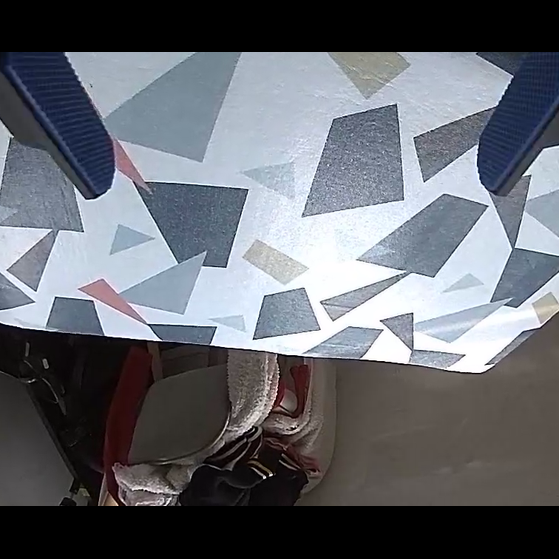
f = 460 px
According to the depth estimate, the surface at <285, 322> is 68.7 cm from the camera.
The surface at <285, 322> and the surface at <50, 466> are 118.7 cm apart.
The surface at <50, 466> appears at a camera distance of 134.2 cm.
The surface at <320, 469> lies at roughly 127.3 cm from the camera.
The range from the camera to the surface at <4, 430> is 120.4 cm.
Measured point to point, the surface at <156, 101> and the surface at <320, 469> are 118.1 cm apart.
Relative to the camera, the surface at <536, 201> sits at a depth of 46.6 cm.
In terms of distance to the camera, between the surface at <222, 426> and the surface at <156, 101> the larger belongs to the surface at <222, 426>.
